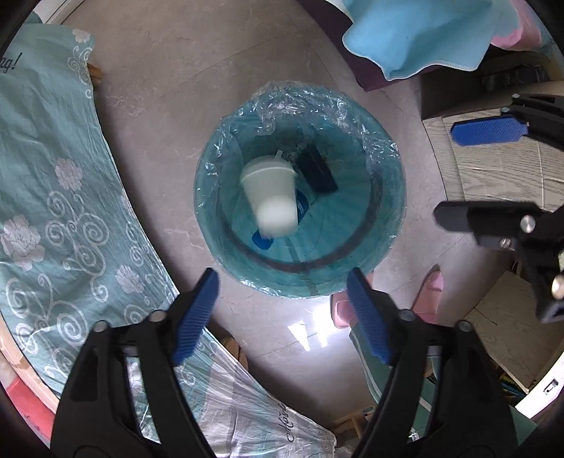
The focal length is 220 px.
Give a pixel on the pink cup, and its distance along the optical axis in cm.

Not found

please estimate depth for the surface at x=390, y=220
I need it in cm. Number only.

24.3

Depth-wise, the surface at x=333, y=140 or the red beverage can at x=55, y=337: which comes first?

Red beverage can not visible

The pale stone floor at x=169, y=116 and the surface at x=126, y=289: which one is nearer to the camera?

surface at x=126, y=289

